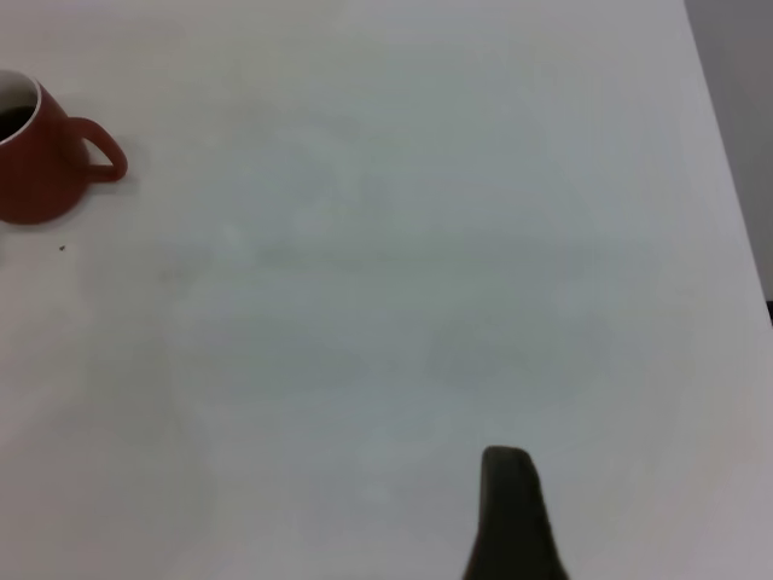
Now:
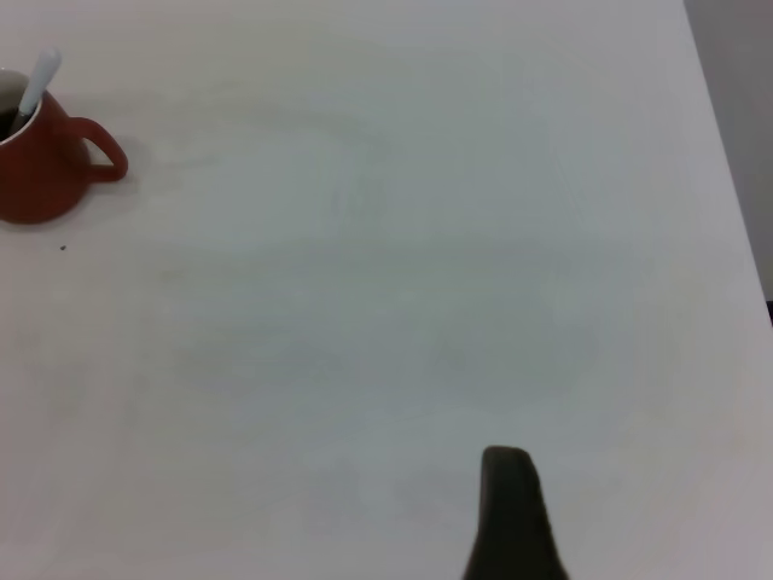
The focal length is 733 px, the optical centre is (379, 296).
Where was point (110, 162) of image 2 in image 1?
[109, 162]
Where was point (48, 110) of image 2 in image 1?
[47, 110]
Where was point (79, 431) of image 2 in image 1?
[78, 432]
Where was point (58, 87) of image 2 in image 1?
[58, 88]
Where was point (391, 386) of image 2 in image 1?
[392, 386]
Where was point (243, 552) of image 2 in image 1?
[243, 553]
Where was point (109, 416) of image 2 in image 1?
[108, 416]
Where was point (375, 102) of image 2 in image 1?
[374, 101]
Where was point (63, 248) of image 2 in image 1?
[62, 248]
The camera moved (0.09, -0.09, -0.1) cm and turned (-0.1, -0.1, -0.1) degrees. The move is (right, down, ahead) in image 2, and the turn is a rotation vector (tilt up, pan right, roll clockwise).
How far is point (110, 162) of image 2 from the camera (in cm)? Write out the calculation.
In image 1: (109, 162)
Lens distortion: small
Corrected for the turn = (109, 162) rotated by (0.1, 0.1, 0.1) degrees = (111, 160)
Disparity in y = 160 − 162 = -2 px, too small to triangulate
Depth ≈ 60.9 cm
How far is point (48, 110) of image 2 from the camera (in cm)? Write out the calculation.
In image 1: (47, 110)
Lens distortion: small
Corrected for the turn = (47, 110) rotated by (0.1, 0.1, 0.1) degrees = (49, 108)
Disparity in y = 108 − 110 = -2 px, too small to triangulate
Depth ≈ 53.5 cm
